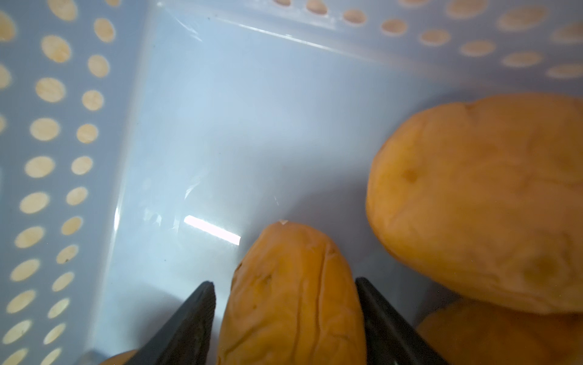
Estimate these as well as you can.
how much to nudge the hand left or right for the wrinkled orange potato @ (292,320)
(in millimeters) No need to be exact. 2 millimeters to the right
